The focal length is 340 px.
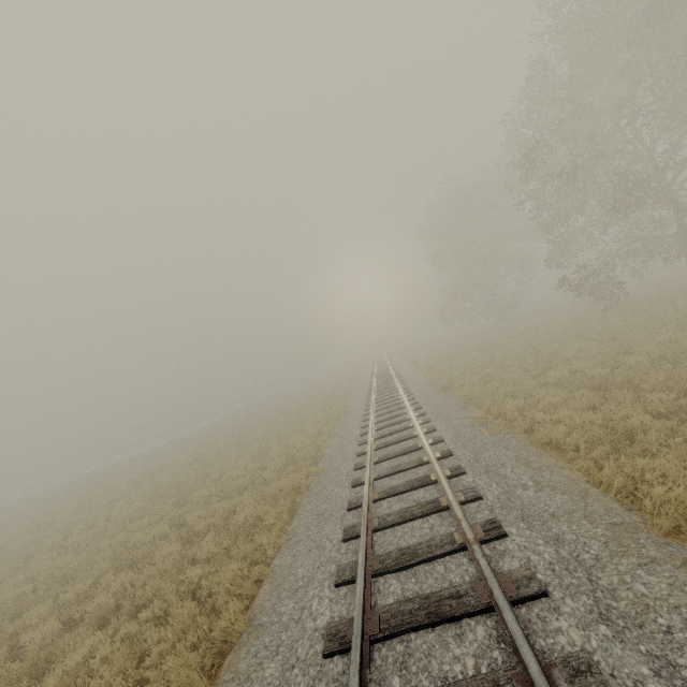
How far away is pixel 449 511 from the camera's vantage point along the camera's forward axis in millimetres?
5703

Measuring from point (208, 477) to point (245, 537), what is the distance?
8.90 meters

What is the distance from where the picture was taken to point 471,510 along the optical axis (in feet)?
18.1

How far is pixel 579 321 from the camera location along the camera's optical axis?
837 inches

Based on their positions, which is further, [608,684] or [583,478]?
[583,478]

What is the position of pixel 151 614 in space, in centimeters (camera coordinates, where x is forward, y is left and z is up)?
(673, 376, -531)

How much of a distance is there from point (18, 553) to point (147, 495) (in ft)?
16.3

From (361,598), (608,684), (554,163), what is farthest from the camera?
(554,163)

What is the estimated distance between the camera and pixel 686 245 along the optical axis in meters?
18.6

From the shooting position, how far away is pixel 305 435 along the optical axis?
1666 cm

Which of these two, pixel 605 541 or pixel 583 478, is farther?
pixel 583 478

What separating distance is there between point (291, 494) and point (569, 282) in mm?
21709

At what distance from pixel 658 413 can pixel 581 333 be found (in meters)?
12.2

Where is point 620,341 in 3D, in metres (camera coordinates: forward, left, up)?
(13.67, -11.04, 0.06)

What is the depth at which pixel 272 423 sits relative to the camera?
26.5 meters

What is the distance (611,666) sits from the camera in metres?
2.75

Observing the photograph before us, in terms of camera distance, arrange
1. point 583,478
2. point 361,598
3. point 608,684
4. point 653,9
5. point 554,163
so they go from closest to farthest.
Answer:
point 608,684, point 361,598, point 583,478, point 653,9, point 554,163

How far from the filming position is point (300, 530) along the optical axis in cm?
730

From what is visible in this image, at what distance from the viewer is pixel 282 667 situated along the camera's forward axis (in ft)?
13.3

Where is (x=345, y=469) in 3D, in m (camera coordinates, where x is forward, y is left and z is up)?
(9.67, -0.05, -3.55)

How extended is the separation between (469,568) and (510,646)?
44.5 inches

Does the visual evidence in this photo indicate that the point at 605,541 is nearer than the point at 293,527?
Yes
